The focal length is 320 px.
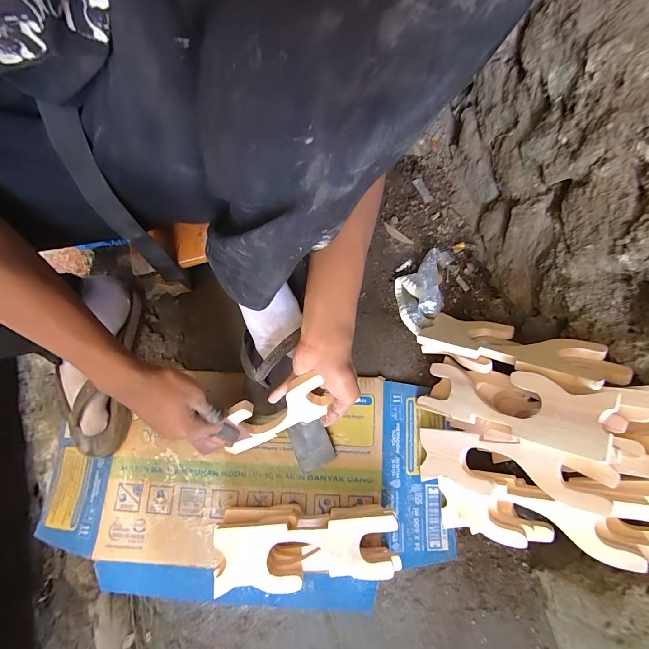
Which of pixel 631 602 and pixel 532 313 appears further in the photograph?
pixel 532 313

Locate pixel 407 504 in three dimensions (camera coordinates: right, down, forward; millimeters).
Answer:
(122, 263, 453)

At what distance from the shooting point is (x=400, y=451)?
0.468 m

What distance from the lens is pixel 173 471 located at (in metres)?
0.474

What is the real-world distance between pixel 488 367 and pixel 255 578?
1.296 feet

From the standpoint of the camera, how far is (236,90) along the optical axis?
124 millimetres

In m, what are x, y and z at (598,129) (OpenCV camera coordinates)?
(0.305, -0.216, 0.357)

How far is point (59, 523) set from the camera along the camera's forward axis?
0.474 metres

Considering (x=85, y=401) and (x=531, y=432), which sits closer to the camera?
(x=531, y=432)

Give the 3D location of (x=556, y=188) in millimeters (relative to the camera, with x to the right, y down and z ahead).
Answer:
(317, -183, 437)

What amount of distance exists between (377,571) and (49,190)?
0.546 metres

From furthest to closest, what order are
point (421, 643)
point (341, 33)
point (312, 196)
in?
1. point (421, 643)
2. point (312, 196)
3. point (341, 33)

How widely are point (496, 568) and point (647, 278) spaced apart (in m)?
0.425

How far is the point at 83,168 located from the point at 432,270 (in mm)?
452

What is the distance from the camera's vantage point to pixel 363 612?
41.3 cm

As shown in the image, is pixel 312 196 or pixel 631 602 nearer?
pixel 312 196

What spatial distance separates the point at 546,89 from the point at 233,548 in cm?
70.3

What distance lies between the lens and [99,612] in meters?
0.567

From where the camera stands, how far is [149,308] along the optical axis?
1.785 ft

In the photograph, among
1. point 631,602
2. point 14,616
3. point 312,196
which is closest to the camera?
point 312,196

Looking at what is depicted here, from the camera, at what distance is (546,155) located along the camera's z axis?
1.357 ft

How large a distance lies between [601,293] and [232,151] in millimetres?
456

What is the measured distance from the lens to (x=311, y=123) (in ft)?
0.411
